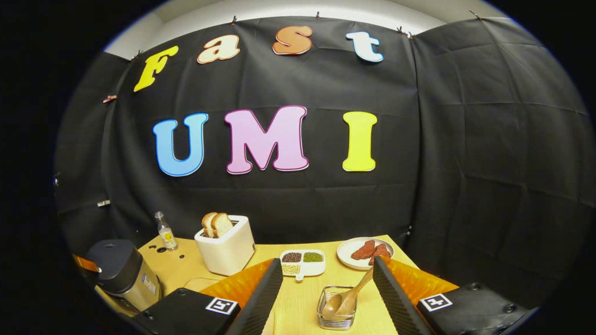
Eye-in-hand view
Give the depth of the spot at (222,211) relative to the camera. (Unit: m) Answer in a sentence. The range from the camera to the spot at (222,211) is 0.776 metres.
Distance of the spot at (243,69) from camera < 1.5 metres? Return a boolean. true
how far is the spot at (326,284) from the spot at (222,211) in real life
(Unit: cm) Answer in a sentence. The vector from the spot at (222,211) to the spot at (326,284) has a length of 57.5 centimetres.
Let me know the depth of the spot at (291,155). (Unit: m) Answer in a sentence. The camera sees the spot at (291,155) at a depth of 0.778 metres.
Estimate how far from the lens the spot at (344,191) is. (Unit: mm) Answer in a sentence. Along the camera's viewing axis, the spot at (344,191) is 808 millimetres out.
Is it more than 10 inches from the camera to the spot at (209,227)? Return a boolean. true
